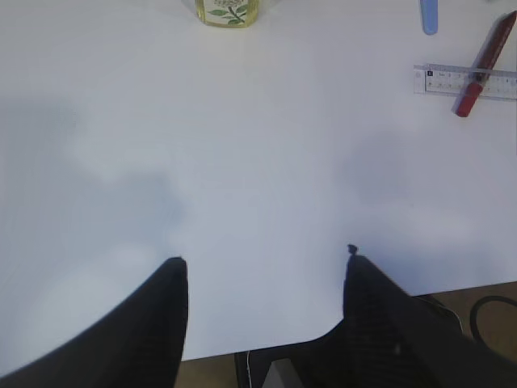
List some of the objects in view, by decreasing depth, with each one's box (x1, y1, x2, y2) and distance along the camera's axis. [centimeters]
1. dark red pen: [456, 11, 517, 117], 40.6 cm
2. clear plastic ruler: [414, 64, 517, 101], 40.4 cm

